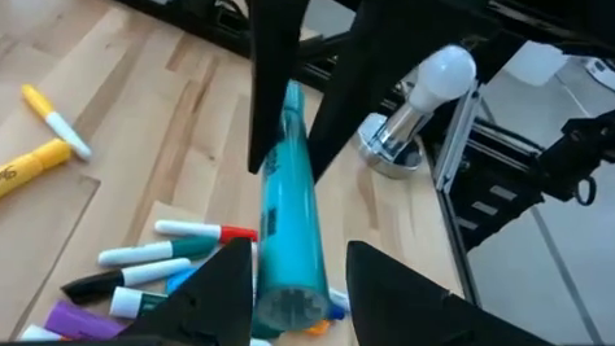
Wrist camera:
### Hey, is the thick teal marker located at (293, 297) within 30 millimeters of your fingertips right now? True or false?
True

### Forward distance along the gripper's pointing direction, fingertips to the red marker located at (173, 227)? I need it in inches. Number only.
7.7

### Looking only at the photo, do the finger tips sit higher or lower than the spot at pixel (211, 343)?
Higher

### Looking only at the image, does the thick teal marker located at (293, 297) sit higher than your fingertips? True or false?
False

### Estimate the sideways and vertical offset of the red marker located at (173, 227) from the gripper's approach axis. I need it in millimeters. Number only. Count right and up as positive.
(-83, -86)

